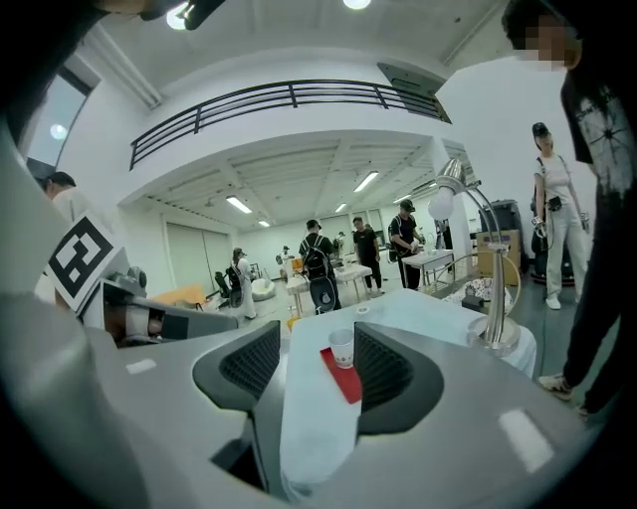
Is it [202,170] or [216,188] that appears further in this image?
[216,188]

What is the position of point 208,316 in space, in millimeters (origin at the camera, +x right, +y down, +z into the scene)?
(-97, 60, 111)

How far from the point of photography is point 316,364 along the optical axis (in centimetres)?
36.8

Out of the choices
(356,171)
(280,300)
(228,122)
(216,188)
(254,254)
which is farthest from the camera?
(254,254)

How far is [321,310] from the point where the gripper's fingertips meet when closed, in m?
1.928

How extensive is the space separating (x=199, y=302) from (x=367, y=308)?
411.5cm

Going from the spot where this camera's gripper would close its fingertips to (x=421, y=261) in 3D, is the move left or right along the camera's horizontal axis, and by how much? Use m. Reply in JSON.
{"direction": "right", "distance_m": 1.385}

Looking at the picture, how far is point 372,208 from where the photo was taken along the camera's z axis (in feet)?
17.735

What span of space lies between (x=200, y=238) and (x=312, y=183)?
12.271ft

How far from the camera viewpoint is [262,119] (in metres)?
1.466

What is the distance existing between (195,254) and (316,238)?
3.938 metres

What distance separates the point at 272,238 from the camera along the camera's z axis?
17.807 ft

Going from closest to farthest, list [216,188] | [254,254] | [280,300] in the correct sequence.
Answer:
[216,188]
[280,300]
[254,254]

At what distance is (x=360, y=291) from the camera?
325.5 centimetres

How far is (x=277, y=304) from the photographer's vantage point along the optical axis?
360.9cm

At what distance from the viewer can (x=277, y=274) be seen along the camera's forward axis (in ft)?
17.758

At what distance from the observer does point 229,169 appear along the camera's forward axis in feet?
6.604

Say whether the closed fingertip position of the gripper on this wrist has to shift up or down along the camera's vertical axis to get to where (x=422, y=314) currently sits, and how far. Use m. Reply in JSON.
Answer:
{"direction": "down", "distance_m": 0.180}

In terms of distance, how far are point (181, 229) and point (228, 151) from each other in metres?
3.097

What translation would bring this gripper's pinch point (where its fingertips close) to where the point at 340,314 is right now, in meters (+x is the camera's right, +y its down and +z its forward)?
(0.113, 0.238, 0.535)

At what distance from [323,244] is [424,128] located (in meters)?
2.459

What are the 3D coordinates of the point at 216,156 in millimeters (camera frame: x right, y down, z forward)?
(-1254, -1167, 1494)

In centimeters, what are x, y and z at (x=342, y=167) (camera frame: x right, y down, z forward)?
(56.6, -182.6, 306.3)

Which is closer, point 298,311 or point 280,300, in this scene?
point 298,311

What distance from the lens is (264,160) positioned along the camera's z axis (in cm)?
226.0

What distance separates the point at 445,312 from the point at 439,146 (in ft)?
8.898

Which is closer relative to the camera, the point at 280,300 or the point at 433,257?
the point at 433,257
